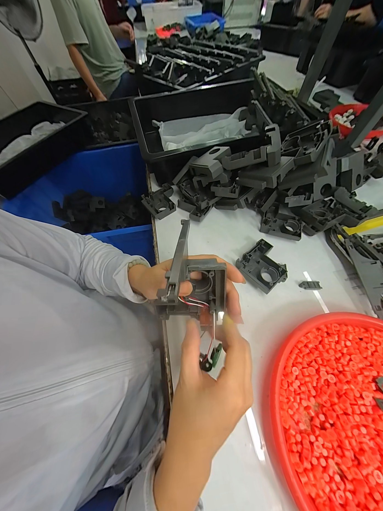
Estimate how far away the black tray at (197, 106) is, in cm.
47.1
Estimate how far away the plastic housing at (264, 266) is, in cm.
30.8
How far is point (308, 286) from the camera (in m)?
0.292
